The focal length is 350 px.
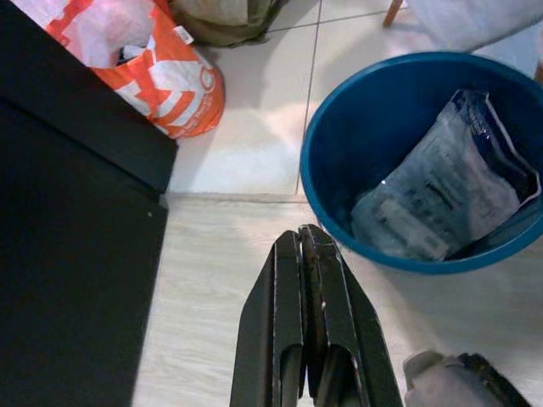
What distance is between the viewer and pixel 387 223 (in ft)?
2.078

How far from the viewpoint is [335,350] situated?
64 millimetres

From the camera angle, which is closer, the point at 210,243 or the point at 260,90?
the point at 210,243

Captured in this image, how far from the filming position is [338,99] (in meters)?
0.470

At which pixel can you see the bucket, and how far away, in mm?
(330, 143), 505 mm

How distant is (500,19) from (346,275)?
23.60 inches

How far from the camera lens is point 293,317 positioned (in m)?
0.069

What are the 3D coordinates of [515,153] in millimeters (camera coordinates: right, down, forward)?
(290, -57, 410)

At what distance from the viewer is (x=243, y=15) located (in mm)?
751

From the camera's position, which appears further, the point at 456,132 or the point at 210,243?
the point at 210,243

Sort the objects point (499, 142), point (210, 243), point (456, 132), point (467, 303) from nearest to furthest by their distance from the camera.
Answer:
point (499, 142), point (456, 132), point (467, 303), point (210, 243)

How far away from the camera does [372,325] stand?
0.070m

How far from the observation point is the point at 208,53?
1007mm

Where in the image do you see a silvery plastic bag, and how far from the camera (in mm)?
(440, 187), 570 mm

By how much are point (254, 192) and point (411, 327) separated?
42.6 cm

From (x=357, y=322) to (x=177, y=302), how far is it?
2.496 ft

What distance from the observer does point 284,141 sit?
820 millimetres

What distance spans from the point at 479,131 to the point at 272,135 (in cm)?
47.9

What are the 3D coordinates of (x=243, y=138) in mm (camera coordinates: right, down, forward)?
(-78, -157, 862)
